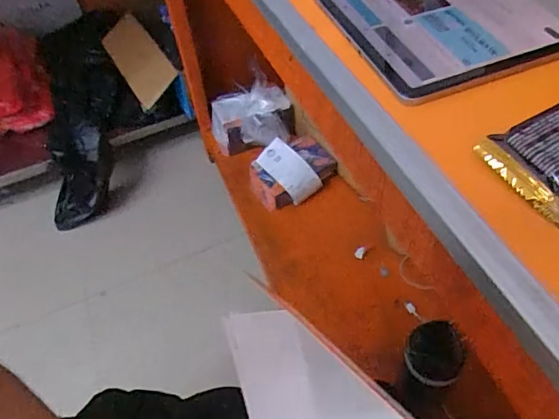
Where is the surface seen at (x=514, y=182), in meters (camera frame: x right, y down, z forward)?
(0.126, -0.015, 0.245)

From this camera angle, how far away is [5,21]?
4.853ft

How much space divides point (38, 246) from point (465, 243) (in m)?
1.240

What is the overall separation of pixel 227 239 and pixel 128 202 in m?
0.282

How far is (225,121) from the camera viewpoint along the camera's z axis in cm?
113.7

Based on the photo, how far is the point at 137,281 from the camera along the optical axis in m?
1.246

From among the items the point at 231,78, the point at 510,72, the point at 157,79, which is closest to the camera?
the point at 510,72

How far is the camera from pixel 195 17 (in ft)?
3.254

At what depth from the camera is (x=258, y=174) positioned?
1.177m

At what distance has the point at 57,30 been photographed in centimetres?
141.2

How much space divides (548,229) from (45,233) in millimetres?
1261

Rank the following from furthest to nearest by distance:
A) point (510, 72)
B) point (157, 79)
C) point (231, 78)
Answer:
point (157, 79)
point (231, 78)
point (510, 72)

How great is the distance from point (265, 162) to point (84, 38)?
2.251ft

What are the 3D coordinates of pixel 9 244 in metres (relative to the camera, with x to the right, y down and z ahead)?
(-0.643, 0.073, 1.258)

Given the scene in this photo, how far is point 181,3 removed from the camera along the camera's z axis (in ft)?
3.207

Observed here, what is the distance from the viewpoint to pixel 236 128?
1.149 meters

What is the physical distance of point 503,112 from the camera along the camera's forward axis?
1.016 ft

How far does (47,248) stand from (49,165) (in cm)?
20.6

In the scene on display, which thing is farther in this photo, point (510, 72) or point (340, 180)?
point (340, 180)

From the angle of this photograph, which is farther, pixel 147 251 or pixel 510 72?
pixel 147 251

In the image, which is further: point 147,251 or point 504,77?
point 147,251

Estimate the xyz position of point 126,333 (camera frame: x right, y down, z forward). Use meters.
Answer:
(-0.333, 0.264, 1.162)

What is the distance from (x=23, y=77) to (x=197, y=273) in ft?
2.355
